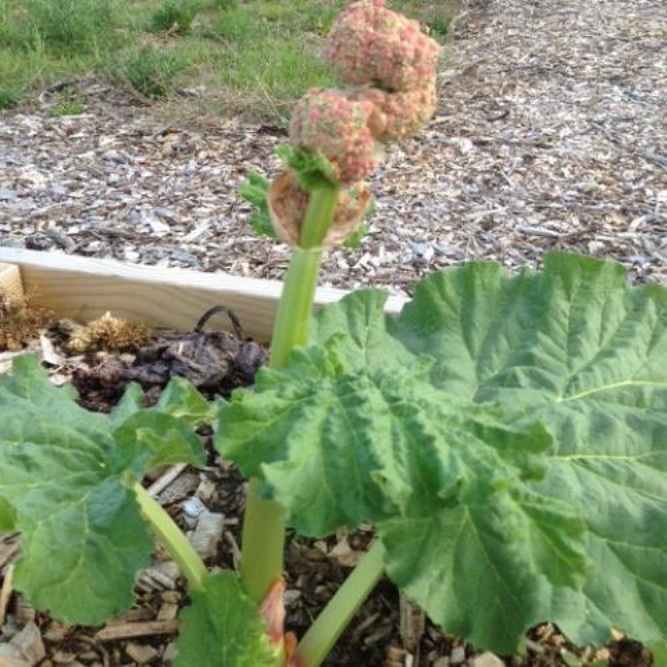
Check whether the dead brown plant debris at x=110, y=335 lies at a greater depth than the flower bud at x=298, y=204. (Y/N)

Y

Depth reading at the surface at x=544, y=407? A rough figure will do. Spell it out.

one hundred twenty-one centimetres

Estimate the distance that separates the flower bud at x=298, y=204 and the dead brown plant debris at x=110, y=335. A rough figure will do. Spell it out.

sixty-four centimetres

